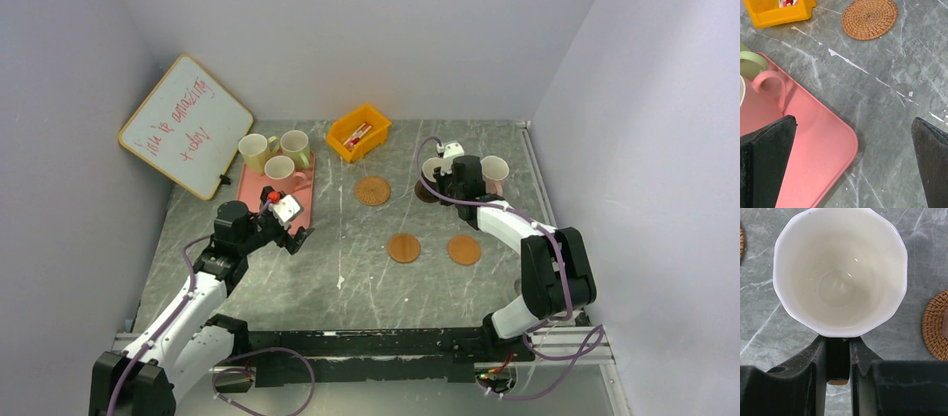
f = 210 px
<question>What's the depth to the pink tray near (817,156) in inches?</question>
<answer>About 12.0 inches.</answer>
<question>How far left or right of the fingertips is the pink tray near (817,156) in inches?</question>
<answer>2.3 inches to the left.</answer>
